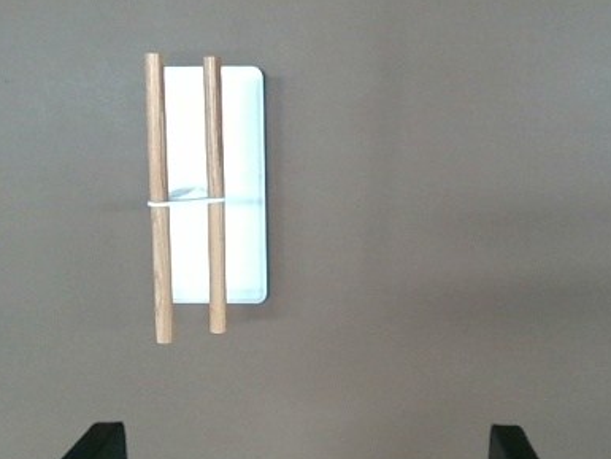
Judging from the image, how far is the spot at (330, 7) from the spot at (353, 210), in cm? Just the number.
20.5
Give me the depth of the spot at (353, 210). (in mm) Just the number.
638
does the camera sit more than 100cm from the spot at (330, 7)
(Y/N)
N
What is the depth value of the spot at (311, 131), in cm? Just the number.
63.0
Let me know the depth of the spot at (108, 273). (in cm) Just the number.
66.5
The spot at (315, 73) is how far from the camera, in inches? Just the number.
24.5
